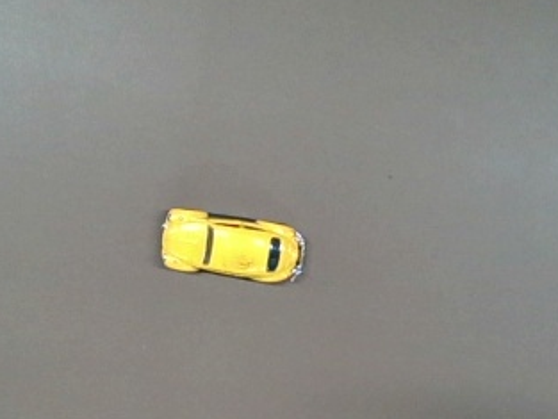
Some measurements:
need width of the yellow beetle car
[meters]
0.047
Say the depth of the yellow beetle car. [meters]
0.514
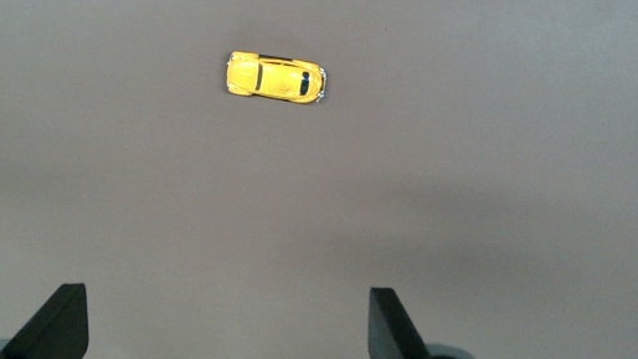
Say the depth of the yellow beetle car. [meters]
0.514
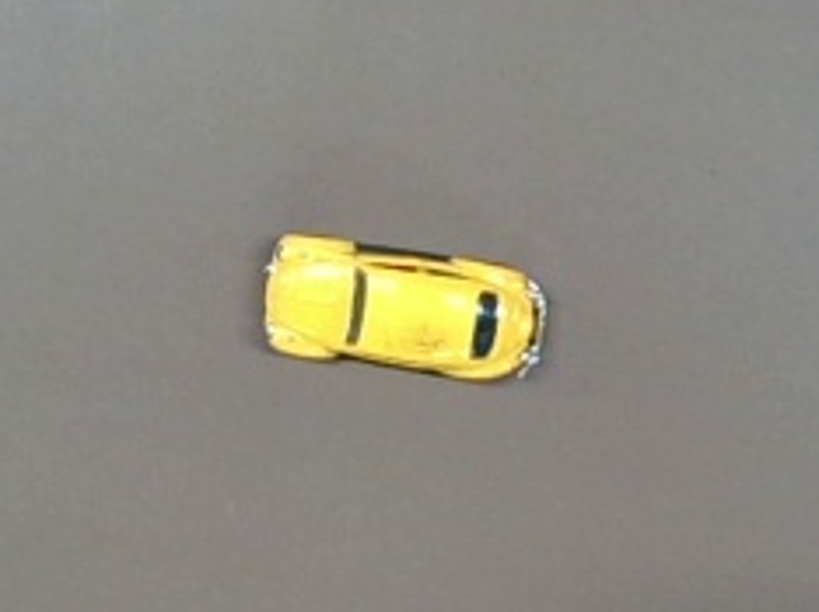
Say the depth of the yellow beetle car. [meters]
0.514
